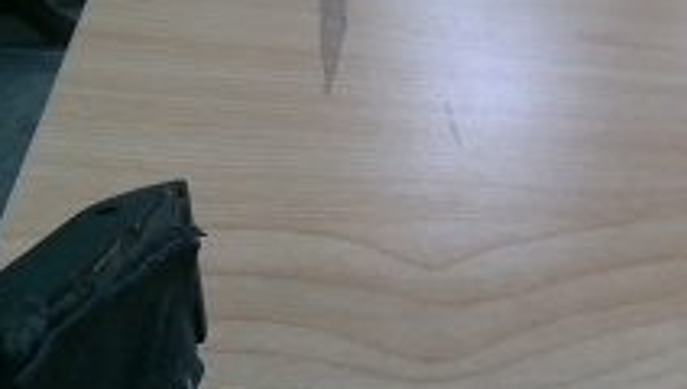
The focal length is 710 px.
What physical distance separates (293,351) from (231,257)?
0.028 m

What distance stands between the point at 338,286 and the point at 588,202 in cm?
7.3

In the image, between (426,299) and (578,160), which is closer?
(426,299)

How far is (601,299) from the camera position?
157 mm

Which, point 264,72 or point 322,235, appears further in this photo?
point 264,72

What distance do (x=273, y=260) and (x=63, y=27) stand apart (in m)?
1.358

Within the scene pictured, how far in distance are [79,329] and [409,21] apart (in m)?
0.193

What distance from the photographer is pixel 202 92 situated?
206mm

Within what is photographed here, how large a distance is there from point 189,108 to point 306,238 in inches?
2.24

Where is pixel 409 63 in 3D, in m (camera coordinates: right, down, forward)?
(0.022, -0.042, 0.223)

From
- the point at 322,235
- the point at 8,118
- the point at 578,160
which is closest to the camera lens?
the point at 322,235

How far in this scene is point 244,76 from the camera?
0.212 m

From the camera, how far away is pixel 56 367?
0.067 meters

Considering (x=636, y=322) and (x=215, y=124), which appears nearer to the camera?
(x=636, y=322)

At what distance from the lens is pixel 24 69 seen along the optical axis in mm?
1398

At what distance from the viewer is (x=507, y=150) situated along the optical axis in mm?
195

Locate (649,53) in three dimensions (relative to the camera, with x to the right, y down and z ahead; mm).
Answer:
(111, -51, 241)

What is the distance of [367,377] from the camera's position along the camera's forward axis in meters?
0.141

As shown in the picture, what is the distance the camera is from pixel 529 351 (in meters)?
0.146

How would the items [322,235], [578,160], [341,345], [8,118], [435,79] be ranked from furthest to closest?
[8,118]
[435,79]
[578,160]
[322,235]
[341,345]

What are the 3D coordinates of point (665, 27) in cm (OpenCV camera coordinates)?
(12.5, -6.5, 25.7)

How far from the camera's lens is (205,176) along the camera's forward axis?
181mm

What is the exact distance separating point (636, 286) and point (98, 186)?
0.130m
